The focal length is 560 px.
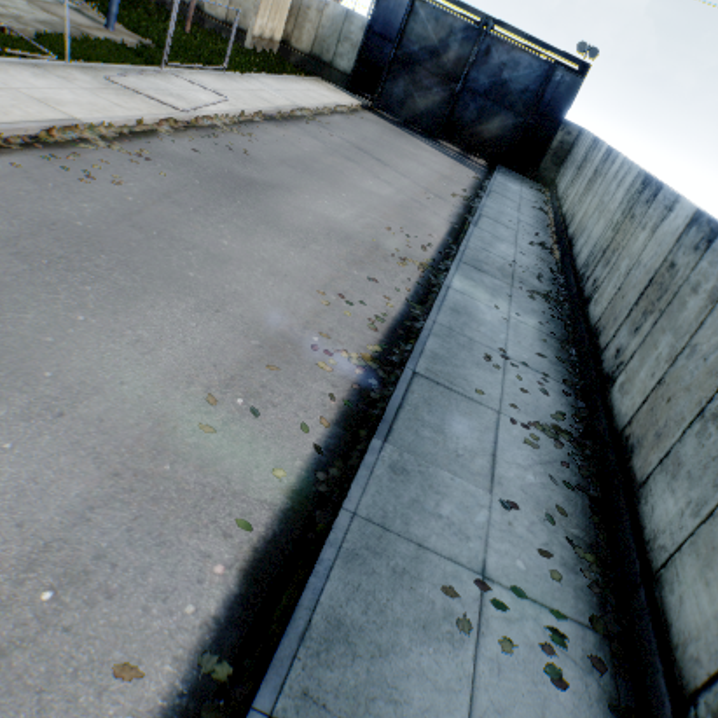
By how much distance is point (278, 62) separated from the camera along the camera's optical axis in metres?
27.8

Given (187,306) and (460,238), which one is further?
(460,238)

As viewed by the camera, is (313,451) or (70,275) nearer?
(313,451)

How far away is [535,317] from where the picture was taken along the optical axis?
453 inches

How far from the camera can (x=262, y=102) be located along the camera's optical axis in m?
18.8

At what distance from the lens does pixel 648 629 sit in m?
4.92

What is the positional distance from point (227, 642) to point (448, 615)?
177cm

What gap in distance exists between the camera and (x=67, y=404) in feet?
18.3

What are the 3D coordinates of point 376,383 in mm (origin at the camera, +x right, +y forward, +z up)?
(279, 7674, -307)

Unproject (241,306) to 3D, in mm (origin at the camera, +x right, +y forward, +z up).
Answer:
(-1596, 8072, 769)

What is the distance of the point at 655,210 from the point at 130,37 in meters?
18.1

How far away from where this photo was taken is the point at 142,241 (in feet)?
28.1

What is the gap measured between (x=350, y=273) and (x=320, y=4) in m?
24.2

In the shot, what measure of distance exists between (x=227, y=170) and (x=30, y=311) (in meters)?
7.11

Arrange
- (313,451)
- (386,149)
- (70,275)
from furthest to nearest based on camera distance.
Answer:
(386,149), (70,275), (313,451)

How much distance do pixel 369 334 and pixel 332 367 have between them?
1.32 m

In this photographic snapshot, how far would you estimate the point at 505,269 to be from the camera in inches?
530

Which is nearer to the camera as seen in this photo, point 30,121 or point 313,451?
point 313,451

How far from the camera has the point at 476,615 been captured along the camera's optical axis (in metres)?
4.90

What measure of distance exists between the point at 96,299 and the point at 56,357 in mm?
1225

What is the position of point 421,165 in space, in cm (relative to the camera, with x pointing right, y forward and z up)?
(255, 2138, 768)

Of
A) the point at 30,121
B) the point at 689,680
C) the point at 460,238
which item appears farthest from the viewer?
the point at 460,238

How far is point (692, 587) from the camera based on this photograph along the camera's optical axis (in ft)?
15.2
